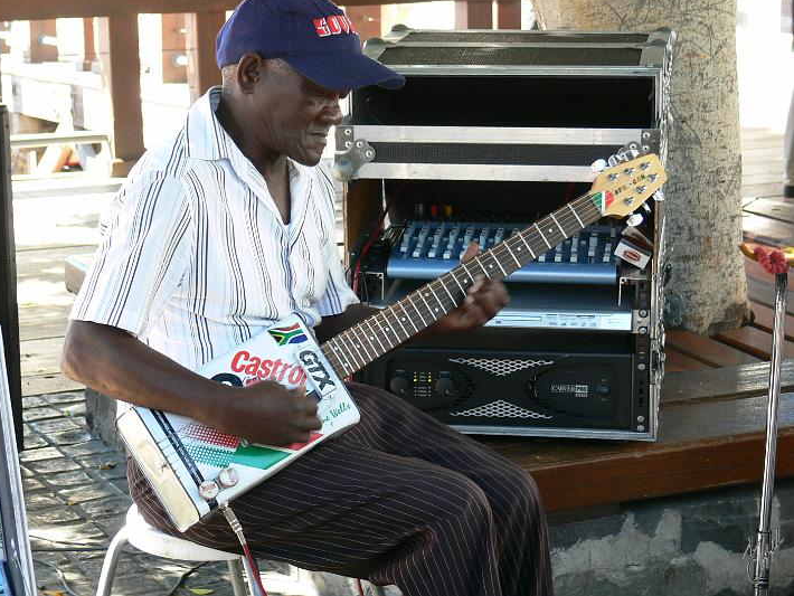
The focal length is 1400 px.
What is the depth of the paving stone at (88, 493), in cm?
386.7
